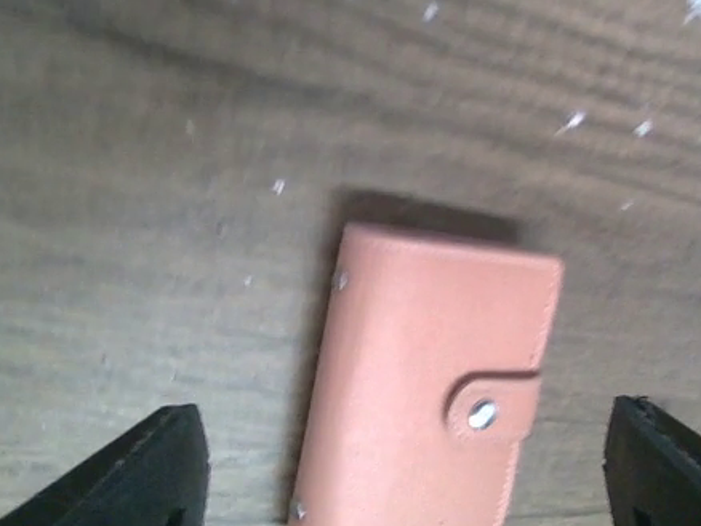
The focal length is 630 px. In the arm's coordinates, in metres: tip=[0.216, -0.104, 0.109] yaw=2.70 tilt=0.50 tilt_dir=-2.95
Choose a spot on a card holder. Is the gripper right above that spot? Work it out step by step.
Card holder: pixel (437, 320)
Where the gripper would land: (267, 280)
Error right in the picture ~ 0.048 m
Error up in the picture ~ -0.014 m
Picture right, in the arm's axes = (cos(yaw), sin(yaw)) = (cos(2.70), sin(2.70)) = (-0.904, 0.427)
Picture up, in the arm's axes = (-sin(yaw), cos(yaw)) = (-0.427, -0.904)
Move = error right * picture right + error up * picture up = 0.048 * (-0.904, 0.427) + (-0.014) * (-0.427, -0.904) = (-0.037, 0.033) m
Goal = tip + move = (0.216, -0.104) + (-0.037, 0.033) = (0.179, -0.071) m
Length of the move = sqrt((-0.037)**2 + 0.033**2) = 0.050 m
Lined up (within 0.02 m)? 0.050 >= 0.02, so no
